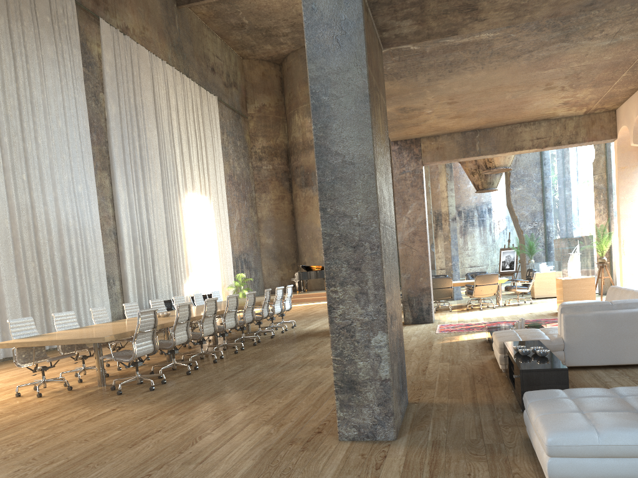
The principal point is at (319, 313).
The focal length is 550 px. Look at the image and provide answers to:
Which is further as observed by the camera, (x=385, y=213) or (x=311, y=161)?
(x=311, y=161)

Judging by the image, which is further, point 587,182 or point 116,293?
point 587,182

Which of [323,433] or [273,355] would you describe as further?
[273,355]

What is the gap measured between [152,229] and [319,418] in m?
13.5

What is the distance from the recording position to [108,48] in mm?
15226

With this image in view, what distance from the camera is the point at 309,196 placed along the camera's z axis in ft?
84.9

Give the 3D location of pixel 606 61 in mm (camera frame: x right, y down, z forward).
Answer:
(3981, -3479, 7580)

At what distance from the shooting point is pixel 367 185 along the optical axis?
3.99 meters

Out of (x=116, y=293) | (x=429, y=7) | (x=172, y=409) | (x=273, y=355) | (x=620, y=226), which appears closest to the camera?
(x=429, y=7)

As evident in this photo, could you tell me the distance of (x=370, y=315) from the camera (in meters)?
4.08

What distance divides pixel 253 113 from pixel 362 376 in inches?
965

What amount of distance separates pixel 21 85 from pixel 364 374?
11758 millimetres

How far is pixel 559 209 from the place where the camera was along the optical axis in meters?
41.9

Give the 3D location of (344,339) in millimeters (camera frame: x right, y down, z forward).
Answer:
(191, 201, 4143)

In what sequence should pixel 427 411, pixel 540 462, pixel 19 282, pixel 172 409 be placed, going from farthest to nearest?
pixel 19 282, pixel 172 409, pixel 427 411, pixel 540 462

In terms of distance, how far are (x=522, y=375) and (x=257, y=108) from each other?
24.5 metres

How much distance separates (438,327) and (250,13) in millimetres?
16968

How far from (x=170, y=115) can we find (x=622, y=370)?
1677cm

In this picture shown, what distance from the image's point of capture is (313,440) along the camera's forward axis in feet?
14.0

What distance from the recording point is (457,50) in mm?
6703

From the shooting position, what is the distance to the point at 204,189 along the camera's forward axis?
20.7 metres

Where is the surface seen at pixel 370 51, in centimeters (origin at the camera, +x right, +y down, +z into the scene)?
(38, -195, 410)

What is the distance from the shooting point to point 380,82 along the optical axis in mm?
4665
